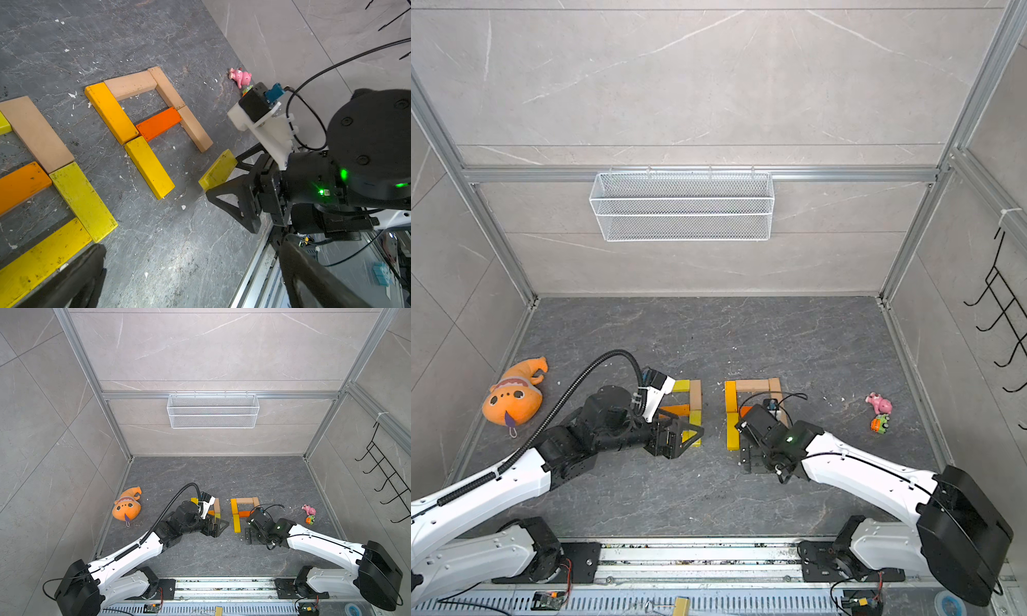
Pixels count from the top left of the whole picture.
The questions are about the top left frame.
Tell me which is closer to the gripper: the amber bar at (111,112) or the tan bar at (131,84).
the amber bar
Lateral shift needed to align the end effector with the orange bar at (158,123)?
5.8 cm left
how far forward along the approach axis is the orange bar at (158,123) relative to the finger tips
about 23.2 cm
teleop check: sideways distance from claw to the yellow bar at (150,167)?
6.4 cm left
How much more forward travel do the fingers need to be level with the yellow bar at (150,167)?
about 16.8 cm
